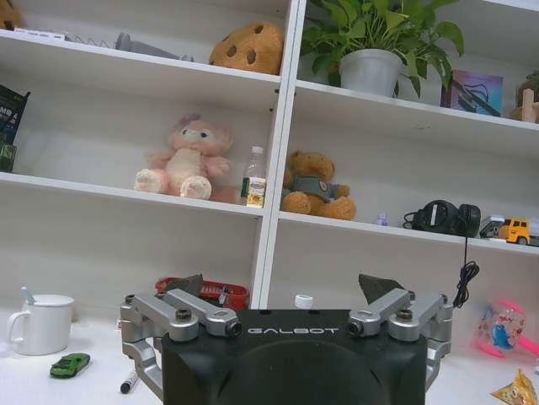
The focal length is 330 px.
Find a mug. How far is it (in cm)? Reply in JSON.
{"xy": [41, 324], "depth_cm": 60.9}
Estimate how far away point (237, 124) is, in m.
1.06
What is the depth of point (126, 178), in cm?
100.6
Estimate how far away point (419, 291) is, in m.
1.08
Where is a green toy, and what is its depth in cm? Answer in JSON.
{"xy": [70, 364], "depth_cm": 55.4}
